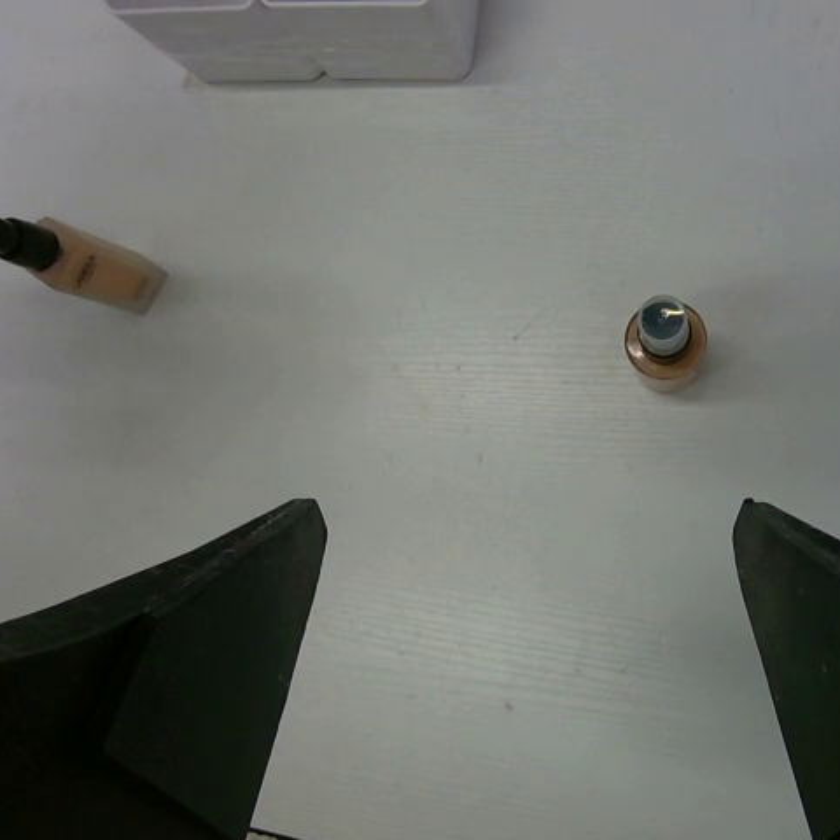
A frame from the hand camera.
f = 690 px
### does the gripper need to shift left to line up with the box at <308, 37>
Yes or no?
Yes.

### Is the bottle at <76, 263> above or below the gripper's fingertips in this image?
Above.

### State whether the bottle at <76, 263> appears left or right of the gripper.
Left.

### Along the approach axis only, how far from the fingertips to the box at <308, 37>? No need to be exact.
309 millimetres.

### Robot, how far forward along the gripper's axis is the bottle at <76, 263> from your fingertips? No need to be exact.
219 millimetres.

